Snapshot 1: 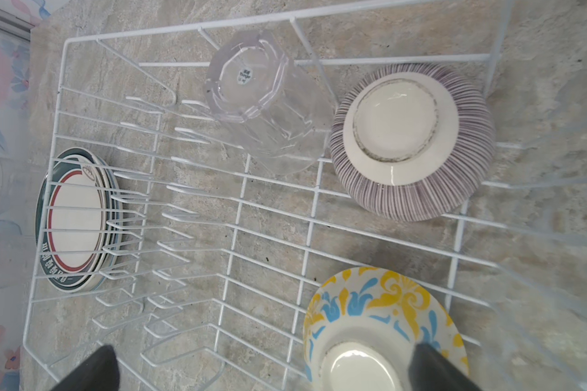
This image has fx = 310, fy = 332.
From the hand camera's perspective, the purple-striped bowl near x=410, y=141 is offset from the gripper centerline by 0.029 m up.
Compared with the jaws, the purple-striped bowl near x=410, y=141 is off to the right.
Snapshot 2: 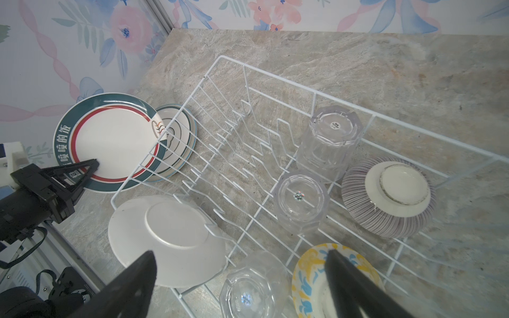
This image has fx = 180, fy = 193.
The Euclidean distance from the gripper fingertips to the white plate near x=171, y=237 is 0.183 m.
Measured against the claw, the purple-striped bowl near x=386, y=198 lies right.
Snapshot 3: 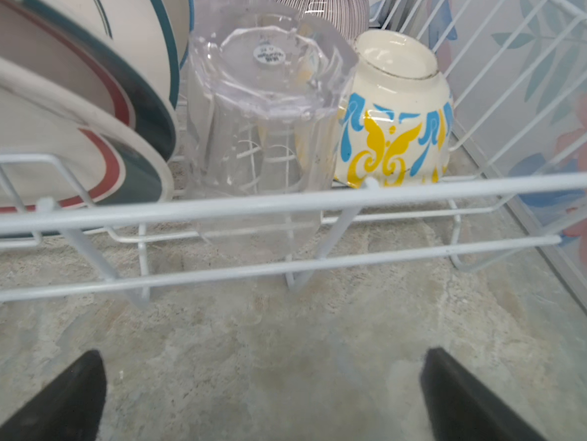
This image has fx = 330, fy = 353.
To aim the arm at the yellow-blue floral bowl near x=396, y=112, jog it 0.078 m to the right and 0.034 m up.
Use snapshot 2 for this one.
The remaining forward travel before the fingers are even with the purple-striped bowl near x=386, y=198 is 0.117 m.
